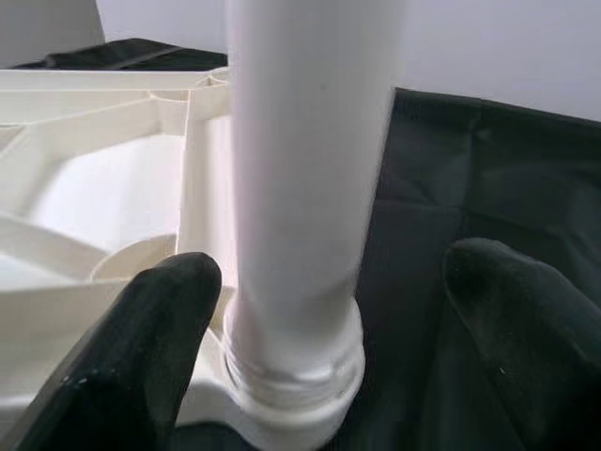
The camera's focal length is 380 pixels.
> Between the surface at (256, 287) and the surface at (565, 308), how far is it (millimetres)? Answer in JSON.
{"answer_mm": 66}
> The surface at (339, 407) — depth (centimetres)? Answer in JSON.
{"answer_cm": 12.1}
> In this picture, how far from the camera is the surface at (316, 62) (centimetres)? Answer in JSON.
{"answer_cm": 7.0}
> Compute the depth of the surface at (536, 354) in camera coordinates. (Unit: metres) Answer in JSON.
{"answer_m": 0.067}
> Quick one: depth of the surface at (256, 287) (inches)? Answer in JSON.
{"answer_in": 3.9}
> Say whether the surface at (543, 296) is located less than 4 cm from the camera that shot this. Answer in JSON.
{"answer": false}
